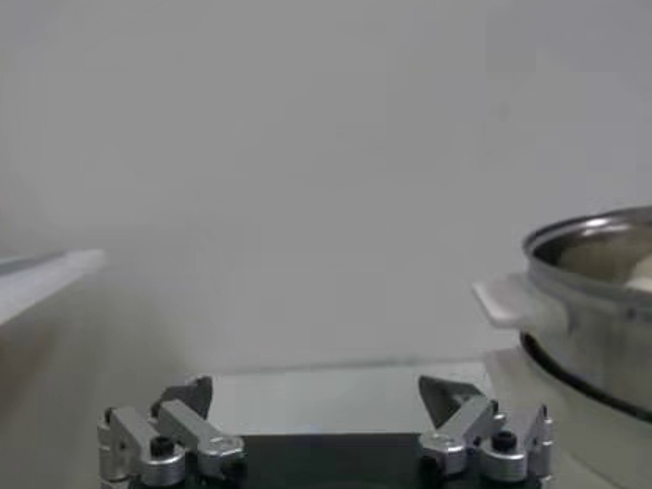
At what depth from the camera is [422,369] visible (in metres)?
0.693

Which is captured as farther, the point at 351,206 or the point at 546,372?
the point at 351,206

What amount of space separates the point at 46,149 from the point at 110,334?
277mm

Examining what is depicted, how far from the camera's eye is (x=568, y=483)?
13.89 inches

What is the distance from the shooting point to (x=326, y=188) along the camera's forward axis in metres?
0.677

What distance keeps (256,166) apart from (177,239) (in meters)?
0.149

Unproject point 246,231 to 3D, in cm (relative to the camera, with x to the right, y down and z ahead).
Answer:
(-10.8, -1.8, 69.4)

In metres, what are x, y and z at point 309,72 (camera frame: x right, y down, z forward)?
(-0.022, -0.212, 0.646)

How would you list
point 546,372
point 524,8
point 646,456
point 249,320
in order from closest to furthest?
point 646,456 < point 546,372 < point 524,8 < point 249,320

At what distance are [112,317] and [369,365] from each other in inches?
14.89

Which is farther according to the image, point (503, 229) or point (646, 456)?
point (503, 229)

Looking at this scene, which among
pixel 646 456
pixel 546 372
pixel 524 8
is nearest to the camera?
pixel 646 456

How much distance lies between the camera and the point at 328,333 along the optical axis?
71.9 centimetres

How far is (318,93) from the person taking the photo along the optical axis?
0.651 meters

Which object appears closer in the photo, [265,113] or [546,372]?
[546,372]

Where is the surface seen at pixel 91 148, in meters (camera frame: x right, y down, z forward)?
(-0.319, -0.131, 0.683)

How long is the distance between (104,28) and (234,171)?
0.244 meters

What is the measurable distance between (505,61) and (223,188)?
0.380 meters

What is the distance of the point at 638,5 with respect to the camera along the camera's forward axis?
24.09 inches

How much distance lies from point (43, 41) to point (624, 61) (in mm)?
719

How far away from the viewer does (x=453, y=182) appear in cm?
66.6

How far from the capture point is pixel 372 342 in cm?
71.8

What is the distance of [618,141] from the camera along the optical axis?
64.6 cm
